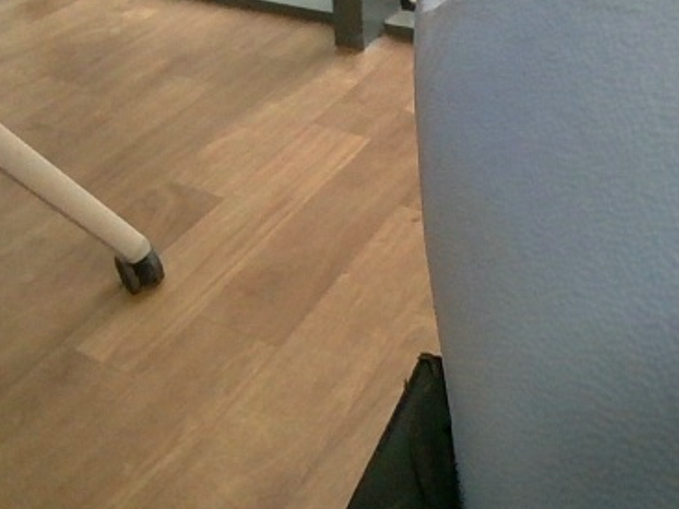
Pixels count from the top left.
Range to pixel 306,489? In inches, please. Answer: 25.5
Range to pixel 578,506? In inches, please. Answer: 2.6
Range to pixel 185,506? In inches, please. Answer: 25.5
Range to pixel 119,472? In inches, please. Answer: 26.9
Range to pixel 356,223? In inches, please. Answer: 37.3
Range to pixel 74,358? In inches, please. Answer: 31.5
